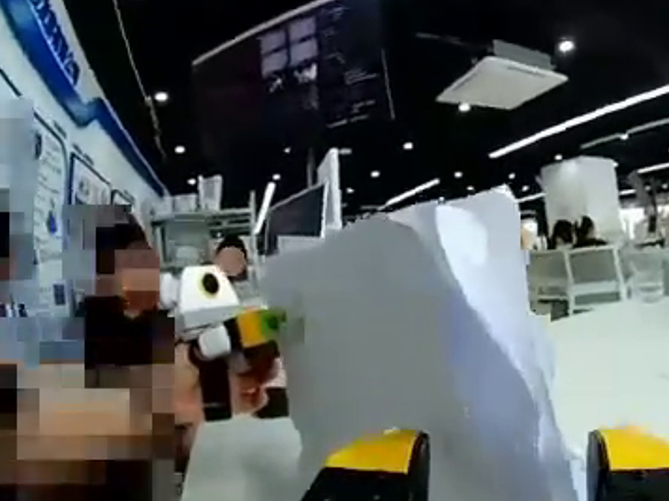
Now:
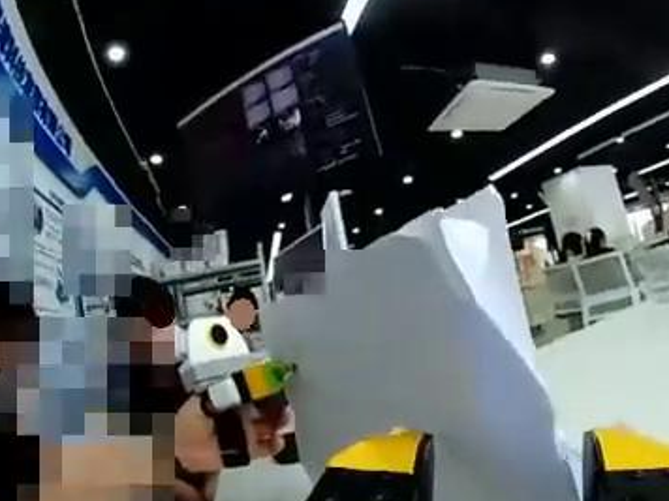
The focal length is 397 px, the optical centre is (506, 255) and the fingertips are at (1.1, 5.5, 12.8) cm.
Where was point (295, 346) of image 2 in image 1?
[296, 297]
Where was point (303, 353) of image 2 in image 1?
[304, 304]
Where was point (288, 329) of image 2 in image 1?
[290, 282]
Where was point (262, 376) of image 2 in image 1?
[255, 323]
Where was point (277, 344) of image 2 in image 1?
[273, 295]
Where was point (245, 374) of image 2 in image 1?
[237, 321]
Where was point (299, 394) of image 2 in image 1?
[293, 353]
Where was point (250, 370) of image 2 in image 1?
[243, 317]
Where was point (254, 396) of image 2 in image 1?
[245, 344]
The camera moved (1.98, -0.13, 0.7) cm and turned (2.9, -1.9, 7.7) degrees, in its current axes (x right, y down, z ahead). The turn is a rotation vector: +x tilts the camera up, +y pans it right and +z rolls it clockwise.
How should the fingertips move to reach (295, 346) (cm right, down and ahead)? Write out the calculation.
In image 1: (296, 297)
Lens distortion: too large to triangulate
Depth ~ 24.4 cm
Right of the camera ~ -14.7 cm
Down from the camera ~ 6.4 cm
Offset = (right, down, depth) - fingertips = (-14.7, 6.4, 24.4) - (1.1, 5.5, 12.8) = (-15.8, 0.9, 11.6) cm
Between the fingers? no
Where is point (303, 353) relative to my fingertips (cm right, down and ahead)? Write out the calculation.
In image 1: (304, 304)
Lens distortion: too large to triangulate
Depth ~ 23.4 cm
Right of the camera ~ -13.5 cm
Down from the camera ~ 6.6 cm
Offset = (right, down, depth) - fingertips = (-13.5, 6.6, 23.4) - (1.1, 5.5, 12.8) = (-14.6, 1.1, 10.6) cm
Between the fingers? no
